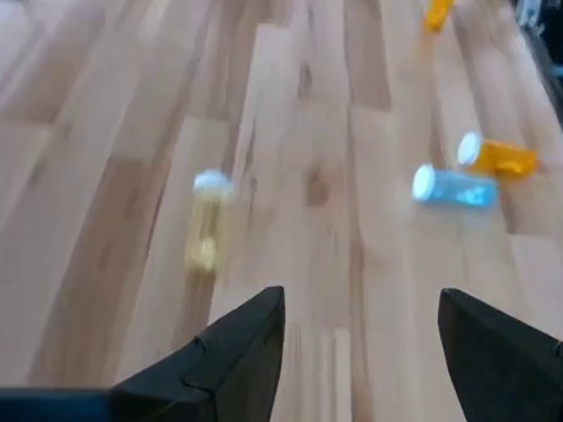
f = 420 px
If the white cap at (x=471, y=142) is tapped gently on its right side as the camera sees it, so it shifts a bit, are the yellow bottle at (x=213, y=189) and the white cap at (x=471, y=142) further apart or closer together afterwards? closer together
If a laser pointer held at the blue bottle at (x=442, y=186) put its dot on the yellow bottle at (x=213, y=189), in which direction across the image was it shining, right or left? left
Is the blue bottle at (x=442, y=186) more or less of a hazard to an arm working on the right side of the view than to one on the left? more
